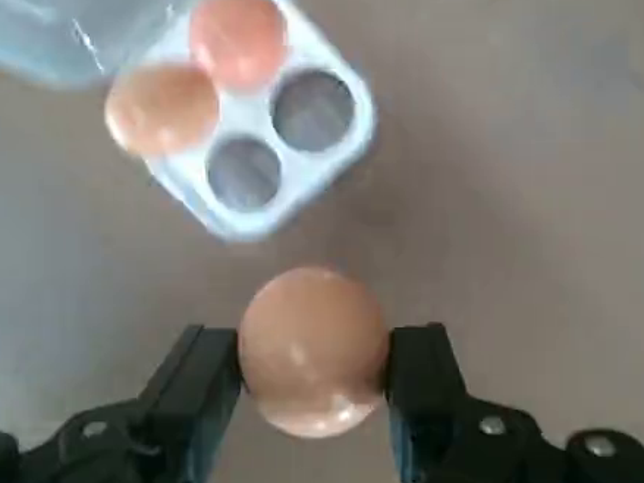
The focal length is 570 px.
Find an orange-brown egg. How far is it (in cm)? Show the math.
Position in the image: (238, 24)
Edge pixels: (189, 39), (285, 39)
Apparent size = 285 - 189 = 96 px
Actual size ≈ 4.1 cm
Distance from the camera = focal length * actual size / apparent size = 570 * 4.1 / 96 = 24.3 cm
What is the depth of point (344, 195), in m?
0.300
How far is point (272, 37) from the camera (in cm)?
24.4
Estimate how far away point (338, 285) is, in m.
0.130
